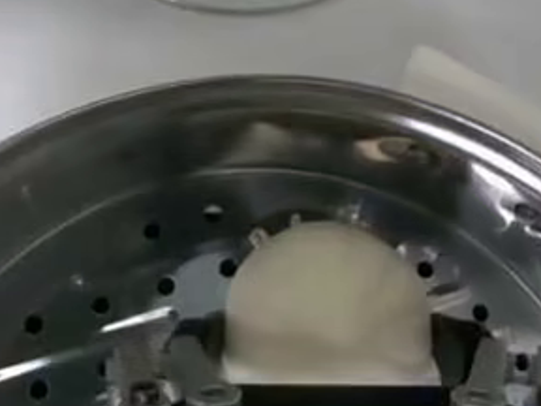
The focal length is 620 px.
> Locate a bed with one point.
I can't find the bed in this picture.
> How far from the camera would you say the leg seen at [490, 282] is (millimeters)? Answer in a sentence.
The camera can't see the leg from here.
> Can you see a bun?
Yes
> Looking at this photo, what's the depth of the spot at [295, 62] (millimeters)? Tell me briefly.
437 mm, roughly.
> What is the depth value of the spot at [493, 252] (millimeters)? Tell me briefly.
About 236 mm.
